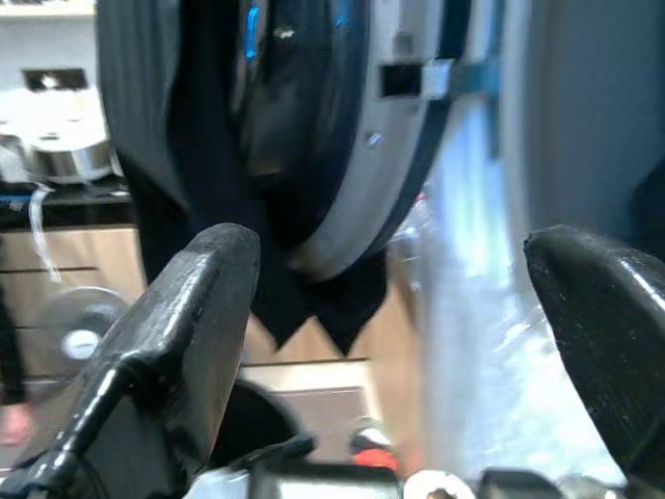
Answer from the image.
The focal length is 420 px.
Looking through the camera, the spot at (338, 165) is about 9.7 inches away.
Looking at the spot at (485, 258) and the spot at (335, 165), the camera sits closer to the spot at (485, 258).
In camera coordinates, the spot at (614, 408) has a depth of 2.8 inches.
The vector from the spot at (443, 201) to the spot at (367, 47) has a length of 3.4 inches.
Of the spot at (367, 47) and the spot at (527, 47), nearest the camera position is the spot at (527, 47).
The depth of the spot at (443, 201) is 8.7 inches.
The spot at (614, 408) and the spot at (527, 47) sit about 6.0 inches from each other.
